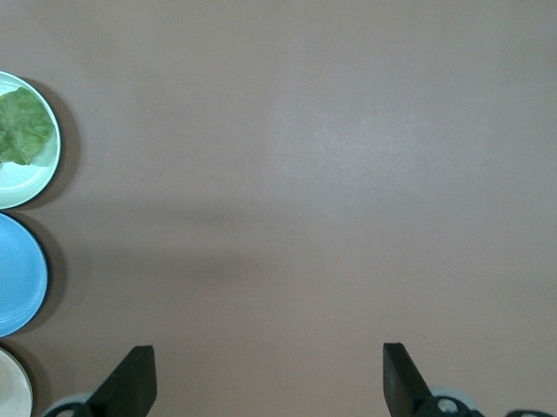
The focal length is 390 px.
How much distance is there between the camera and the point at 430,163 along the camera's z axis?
578 millimetres

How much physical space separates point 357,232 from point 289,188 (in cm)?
12.4

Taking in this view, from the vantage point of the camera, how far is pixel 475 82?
0.565m

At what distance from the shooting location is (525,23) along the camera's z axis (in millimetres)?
556

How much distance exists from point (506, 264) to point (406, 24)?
40.1 centimetres

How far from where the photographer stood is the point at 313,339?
607 millimetres

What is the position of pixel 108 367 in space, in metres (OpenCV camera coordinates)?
(-0.269, 0.252, 0.618)

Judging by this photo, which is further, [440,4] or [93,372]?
[93,372]

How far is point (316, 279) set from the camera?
0.597 m

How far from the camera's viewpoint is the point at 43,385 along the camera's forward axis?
0.622 meters

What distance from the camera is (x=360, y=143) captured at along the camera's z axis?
1.894ft

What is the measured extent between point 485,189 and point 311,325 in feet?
1.130

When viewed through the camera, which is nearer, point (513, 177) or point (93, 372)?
point (513, 177)

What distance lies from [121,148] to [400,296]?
483 mm

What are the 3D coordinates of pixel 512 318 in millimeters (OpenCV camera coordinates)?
(375, 177, 596)

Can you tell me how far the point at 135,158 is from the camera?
1.926ft

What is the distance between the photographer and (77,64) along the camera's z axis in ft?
1.890

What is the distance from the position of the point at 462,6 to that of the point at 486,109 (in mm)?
157

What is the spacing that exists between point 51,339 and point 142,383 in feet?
1.919

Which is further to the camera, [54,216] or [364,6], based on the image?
[54,216]

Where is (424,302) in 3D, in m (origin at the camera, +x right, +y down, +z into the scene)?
(0.232, 0.148, 0.597)
